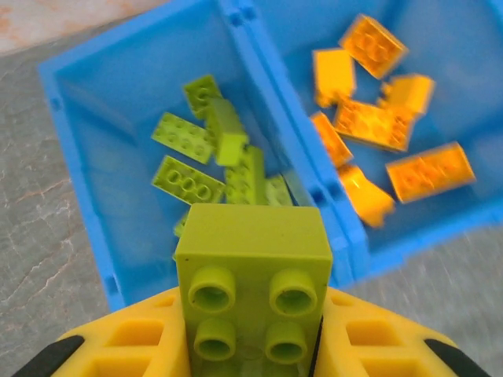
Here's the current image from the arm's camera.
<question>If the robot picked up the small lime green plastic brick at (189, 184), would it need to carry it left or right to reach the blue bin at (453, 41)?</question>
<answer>right</answer>
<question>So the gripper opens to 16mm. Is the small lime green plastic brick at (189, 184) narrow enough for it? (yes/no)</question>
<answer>no</answer>
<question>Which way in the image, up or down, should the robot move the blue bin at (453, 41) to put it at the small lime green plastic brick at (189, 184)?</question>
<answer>down</answer>
